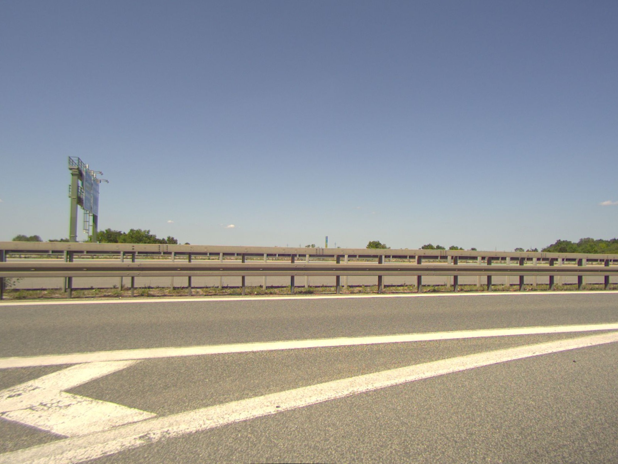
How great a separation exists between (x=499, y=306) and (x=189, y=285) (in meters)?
8.04

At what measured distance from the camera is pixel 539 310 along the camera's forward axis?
26.2 feet

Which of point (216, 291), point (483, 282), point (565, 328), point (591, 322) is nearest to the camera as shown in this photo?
point (565, 328)

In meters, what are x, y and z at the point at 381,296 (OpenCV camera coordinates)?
(1.72, 1.49, 9.12)

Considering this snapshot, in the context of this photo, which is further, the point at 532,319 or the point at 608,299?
the point at 608,299

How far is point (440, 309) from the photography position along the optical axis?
7.68m

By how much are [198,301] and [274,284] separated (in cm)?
439

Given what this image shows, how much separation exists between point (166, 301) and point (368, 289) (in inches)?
229

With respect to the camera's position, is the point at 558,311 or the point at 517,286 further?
the point at 517,286

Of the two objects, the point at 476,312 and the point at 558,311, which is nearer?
the point at 476,312

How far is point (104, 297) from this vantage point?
25.0 feet

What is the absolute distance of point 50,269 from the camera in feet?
26.2

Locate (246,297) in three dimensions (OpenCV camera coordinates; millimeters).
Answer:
(-1396, 1393, 8371)

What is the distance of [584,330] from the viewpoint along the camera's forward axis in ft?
21.1

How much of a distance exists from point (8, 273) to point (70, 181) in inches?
1493

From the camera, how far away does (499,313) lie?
24.3 feet

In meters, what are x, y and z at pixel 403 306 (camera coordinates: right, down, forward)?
(1.92, 1.46, 7.79)

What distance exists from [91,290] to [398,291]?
309 inches

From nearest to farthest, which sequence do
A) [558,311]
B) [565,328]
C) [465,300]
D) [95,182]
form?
[565,328] → [558,311] → [465,300] → [95,182]

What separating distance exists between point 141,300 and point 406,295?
616 centimetres

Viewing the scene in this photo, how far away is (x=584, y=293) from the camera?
11.1 meters

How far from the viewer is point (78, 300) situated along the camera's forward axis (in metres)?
7.38

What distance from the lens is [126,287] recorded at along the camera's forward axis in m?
10.1
